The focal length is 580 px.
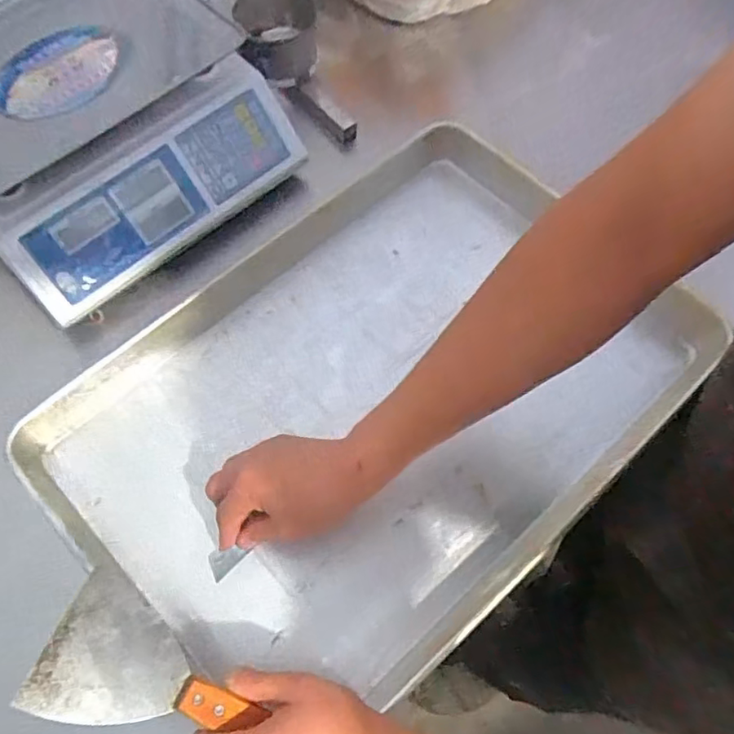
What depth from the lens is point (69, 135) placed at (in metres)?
0.58

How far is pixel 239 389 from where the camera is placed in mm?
585

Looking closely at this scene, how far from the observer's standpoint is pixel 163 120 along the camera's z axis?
0.62 m

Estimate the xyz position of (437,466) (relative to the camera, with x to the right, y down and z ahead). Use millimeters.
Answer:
(66, 99, 561)

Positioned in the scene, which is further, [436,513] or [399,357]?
[399,357]

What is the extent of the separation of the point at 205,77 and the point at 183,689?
582mm

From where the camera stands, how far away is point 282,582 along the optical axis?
0.50m

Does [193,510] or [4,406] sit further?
[4,406]

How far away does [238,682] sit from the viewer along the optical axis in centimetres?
39.0

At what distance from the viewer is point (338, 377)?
597 mm

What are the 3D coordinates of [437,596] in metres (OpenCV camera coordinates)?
(0.062, 0.207, 0.502)

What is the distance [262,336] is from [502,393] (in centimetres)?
28.0

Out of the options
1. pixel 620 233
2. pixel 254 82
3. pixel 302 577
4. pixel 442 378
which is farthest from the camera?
pixel 254 82

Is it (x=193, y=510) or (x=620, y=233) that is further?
(x=193, y=510)

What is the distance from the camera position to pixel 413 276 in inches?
26.33

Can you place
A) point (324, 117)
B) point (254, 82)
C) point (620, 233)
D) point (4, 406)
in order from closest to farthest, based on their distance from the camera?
point (620, 233)
point (4, 406)
point (254, 82)
point (324, 117)

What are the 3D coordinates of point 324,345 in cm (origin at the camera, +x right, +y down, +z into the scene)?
(-4.7, -1.8, 61.7)

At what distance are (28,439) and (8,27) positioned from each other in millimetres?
465

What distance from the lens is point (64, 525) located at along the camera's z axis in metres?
0.47

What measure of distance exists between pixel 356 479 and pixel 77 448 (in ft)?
0.93

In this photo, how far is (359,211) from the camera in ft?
2.31

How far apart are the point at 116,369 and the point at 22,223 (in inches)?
6.32

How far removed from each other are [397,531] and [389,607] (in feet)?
0.23
